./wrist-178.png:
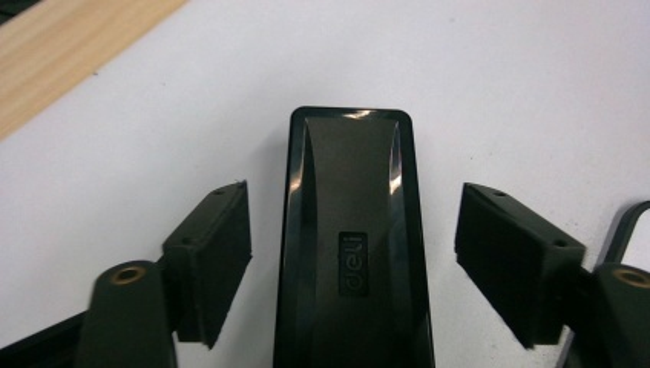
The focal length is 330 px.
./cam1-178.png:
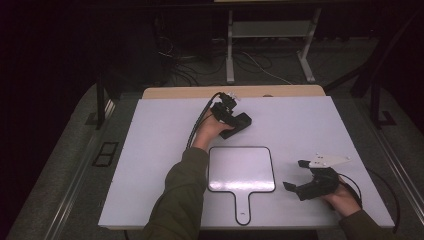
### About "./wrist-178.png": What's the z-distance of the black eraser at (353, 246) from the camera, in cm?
11.3cm.

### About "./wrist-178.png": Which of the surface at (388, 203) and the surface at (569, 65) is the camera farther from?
The surface at (569, 65).

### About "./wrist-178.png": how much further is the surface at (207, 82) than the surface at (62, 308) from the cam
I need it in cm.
4.4cm.

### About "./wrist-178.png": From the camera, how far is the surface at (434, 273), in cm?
14.0cm.

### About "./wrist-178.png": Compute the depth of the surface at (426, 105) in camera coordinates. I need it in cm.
17.4cm.

